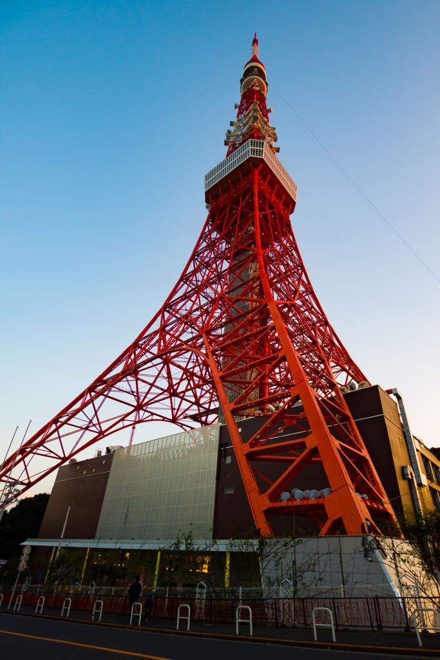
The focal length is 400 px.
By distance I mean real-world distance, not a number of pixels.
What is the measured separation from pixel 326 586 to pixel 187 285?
2154 centimetres

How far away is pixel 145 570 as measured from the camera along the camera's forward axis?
2412cm

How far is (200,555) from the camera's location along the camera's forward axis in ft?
68.0

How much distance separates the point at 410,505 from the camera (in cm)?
1869

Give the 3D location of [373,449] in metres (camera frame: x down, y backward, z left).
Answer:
(6.04, -20.11, -7.75)

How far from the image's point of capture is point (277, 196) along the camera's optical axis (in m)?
33.3

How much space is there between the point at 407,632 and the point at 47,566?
2668 cm

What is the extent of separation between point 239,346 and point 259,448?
12.1m

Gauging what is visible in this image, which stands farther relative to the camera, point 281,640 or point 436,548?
point 436,548

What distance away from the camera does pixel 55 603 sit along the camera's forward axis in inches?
709

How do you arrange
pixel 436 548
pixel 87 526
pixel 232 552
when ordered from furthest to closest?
1. pixel 87 526
2. pixel 232 552
3. pixel 436 548

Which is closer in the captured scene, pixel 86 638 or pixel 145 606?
pixel 86 638

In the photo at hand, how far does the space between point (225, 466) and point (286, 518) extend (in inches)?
231

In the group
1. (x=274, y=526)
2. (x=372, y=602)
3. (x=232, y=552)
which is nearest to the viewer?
(x=372, y=602)

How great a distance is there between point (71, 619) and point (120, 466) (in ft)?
73.3

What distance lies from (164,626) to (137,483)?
21725 millimetres

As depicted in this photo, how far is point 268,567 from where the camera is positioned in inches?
482

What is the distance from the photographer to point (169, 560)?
1959 cm

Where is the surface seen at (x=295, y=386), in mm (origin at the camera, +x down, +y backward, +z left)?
(2132, -15039, -2851)

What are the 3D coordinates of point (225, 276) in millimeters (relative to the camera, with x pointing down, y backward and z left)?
(-3690, -27609, -403)

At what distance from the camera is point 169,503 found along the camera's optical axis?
2852 cm

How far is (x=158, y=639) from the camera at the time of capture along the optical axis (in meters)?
8.39

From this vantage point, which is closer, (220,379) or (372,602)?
(372,602)
